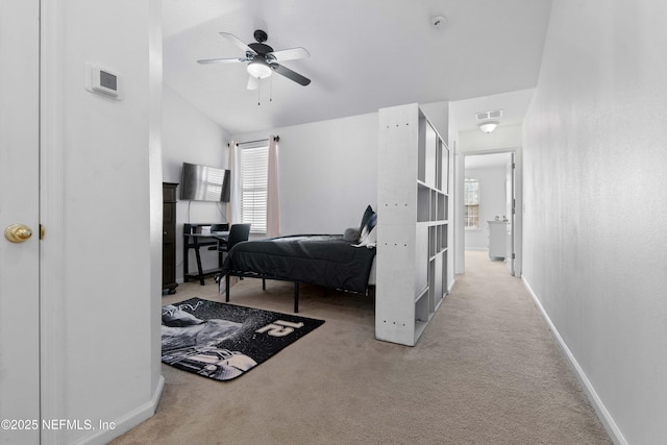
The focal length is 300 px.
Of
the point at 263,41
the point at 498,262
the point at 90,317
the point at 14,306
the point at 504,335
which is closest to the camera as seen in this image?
the point at 14,306

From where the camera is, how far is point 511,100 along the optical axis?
406cm

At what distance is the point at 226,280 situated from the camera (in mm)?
3447

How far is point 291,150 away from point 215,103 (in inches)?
54.7

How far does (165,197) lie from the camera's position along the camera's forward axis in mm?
3850

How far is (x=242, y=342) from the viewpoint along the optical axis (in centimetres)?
229

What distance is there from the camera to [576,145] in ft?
6.07

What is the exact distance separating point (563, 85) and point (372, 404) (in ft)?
8.18

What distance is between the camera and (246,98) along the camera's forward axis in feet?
15.2

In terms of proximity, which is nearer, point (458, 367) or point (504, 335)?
point (458, 367)

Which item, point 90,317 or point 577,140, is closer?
point 90,317

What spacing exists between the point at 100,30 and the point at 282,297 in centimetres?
293

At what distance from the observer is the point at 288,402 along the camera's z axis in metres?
1.54

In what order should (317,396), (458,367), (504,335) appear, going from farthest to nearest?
(504,335)
(458,367)
(317,396)

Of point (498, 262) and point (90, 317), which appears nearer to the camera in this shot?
point (90, 317)

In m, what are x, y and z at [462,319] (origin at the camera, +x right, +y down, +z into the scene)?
(1.22, 0.92, 2.88)

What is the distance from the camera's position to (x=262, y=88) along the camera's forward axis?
4.41 meters

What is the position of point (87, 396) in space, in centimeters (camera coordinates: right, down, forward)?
(-98, 69, 120)

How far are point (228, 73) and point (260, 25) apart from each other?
1.09 meters

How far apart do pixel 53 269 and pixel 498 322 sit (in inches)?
124

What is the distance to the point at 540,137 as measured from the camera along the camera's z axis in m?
3.22

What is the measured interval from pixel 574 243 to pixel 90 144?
260 centimetres

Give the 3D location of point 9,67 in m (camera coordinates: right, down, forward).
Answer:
(-1.08, -0.52, 1.02)
